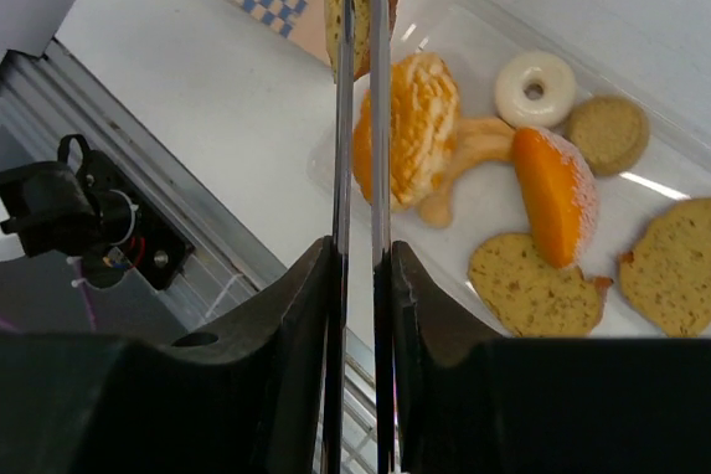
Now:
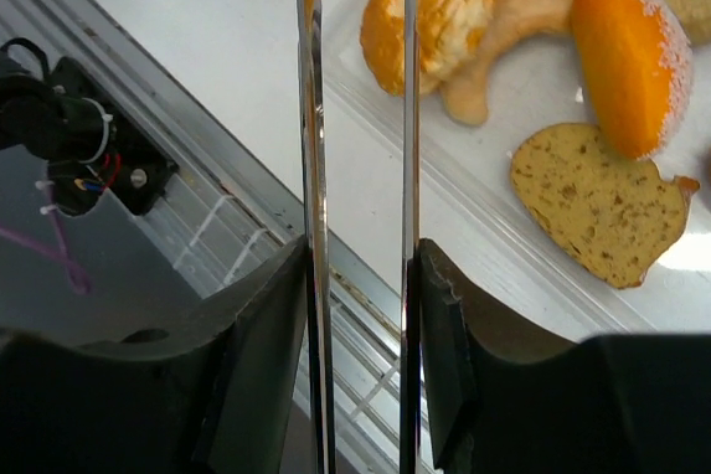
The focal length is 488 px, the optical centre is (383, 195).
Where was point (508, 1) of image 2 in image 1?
[464, 140]
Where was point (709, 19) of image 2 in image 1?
[611, 162]
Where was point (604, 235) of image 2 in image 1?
[541, 321]
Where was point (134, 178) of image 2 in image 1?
[157, 258]
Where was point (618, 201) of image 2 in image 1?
[551, 295]
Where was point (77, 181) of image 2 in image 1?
[105, 259]
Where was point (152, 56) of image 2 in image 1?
[170, 152]
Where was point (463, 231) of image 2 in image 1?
hidden
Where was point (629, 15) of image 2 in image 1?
[550, 164]
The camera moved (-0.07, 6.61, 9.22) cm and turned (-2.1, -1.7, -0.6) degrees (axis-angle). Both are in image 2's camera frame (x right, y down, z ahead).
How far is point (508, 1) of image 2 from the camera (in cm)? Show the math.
Same point in image 1: (464, 140)
Lens distortion: small
Without the rotation = (464, 140) rotated by (2.1, 1.7, 0.6) degrees = (480, 122)
Parallax in y = 122 − 1 = 121 px
Pixels from centre = 122 − 195 = -73 px
Depth = (focal length × move down − pixels from centre × move ahead) / parallax = (488 × 6.61 − (-73) × 9.22) / 121 = (3225.68 − (-673.06)) / 121 = 3898.74 / 121 = 32.2 cm
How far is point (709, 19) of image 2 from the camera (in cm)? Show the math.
Same point in image 1: (611, 162)
Lens distortion: small
Without the rotation = (611, 162) rotated by (2.1, 1.7, 0.6) degrees = (630, 146)
Parallax in y = 146 − 19 = 127 px
Pixels from centre = 146 − 195 = -49 px
Depth = (focal length × move down − pixels from centre × move ahead) / parallax = (488 × 6.61 − (-49) × 9.22) / 127 = (3225.68 − (-451.78)) / 127 = 3677.46 / 127 = 29.0 cm
